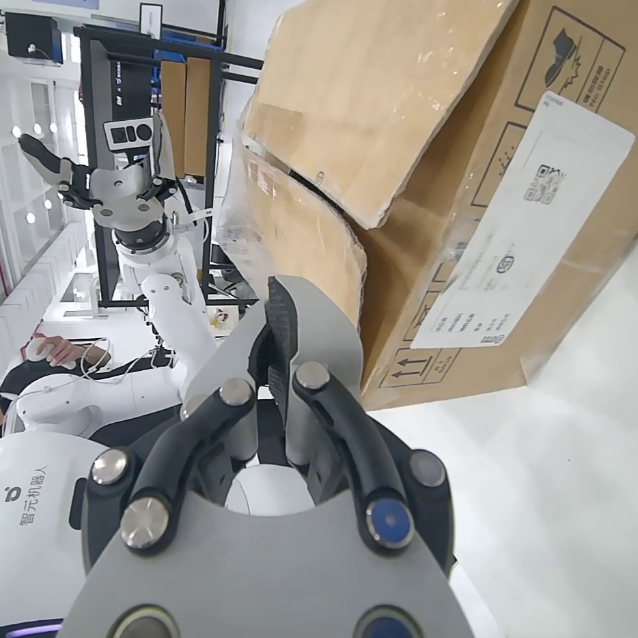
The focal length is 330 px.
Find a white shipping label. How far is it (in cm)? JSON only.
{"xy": [570, 154], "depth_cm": 13.7}
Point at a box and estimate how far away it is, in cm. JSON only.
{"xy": [497, 101], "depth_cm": 11.5}
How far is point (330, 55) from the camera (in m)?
0.213
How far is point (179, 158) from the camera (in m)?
0.930
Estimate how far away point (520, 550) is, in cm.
26.4
